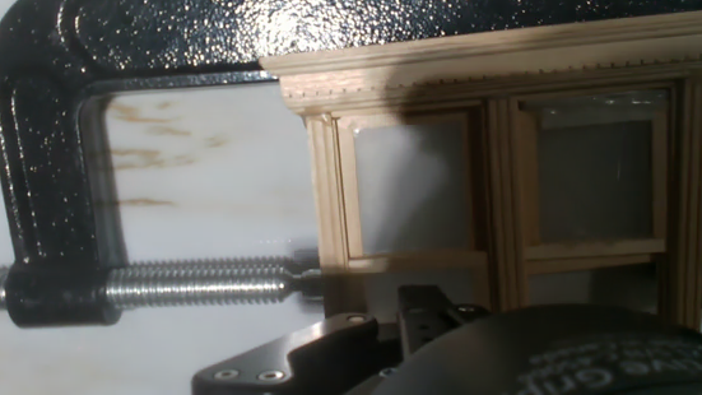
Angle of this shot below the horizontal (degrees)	74°
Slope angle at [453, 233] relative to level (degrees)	4°
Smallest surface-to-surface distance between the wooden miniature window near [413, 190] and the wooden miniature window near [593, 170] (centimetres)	1.2 centimetres
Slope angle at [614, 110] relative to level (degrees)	9°
